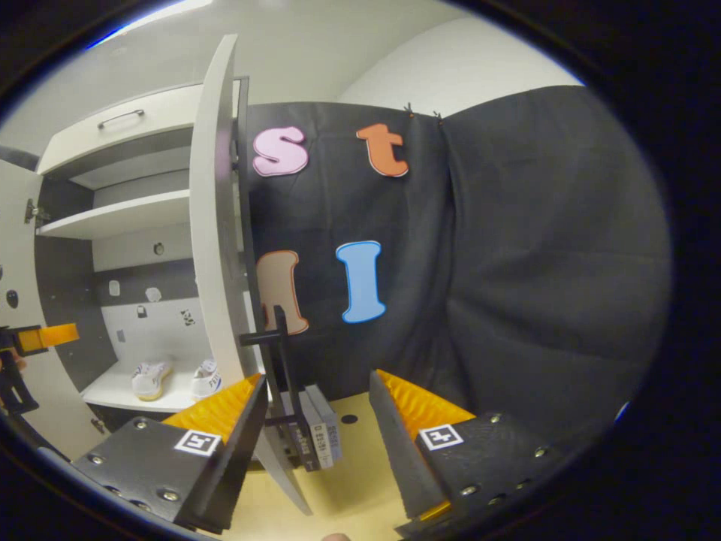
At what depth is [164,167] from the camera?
1.376ft

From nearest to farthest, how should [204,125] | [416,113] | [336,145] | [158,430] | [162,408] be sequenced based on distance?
[158,430] < [204,125] < [162,408] < [336,145] < [416,113]

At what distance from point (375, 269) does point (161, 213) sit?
61.6cm

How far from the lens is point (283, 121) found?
74.0 cm

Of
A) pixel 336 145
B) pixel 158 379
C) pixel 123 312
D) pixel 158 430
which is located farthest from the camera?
pixel 336 145

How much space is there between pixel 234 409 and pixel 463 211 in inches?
37.63

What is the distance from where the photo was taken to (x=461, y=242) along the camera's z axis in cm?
84.5

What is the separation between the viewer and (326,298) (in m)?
0.718

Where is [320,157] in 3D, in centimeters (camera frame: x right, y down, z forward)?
(-12.1, -44.3, 74.3)

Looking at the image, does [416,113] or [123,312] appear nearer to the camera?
[123,312]

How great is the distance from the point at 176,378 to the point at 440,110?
1.758 m

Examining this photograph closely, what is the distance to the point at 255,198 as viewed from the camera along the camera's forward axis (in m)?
0.657

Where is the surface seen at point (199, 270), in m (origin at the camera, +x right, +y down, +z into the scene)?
(-0.083, -0.001, 0.106)

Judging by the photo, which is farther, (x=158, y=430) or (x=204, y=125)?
(x=204, y=125)

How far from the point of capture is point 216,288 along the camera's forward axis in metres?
0.111

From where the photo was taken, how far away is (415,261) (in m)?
0.795

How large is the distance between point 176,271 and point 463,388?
1.036 metres

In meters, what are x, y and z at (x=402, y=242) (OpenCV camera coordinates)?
(0.144, -0.106, 0.798)

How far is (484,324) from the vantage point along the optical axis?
2.351 ft

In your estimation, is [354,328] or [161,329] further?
[354,328]

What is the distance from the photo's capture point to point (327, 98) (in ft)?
7.862

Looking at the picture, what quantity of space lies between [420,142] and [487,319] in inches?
32.50

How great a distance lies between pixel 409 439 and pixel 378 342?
72.5cm
